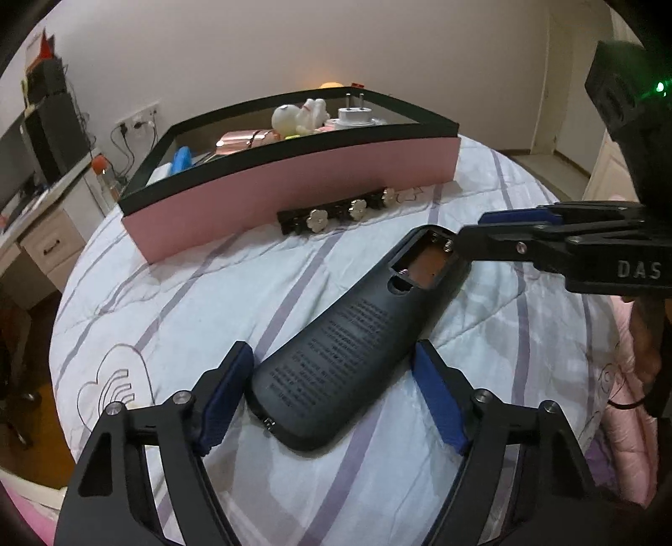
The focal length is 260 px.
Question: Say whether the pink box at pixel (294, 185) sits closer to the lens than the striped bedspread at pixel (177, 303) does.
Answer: No

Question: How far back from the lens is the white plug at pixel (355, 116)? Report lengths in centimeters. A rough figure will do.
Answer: 20cm

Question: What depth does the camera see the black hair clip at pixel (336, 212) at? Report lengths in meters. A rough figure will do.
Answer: 0.18m

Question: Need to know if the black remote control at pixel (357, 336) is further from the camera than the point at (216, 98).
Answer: No

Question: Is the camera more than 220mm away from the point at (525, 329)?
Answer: No

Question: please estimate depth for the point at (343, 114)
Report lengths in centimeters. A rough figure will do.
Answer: 20cm

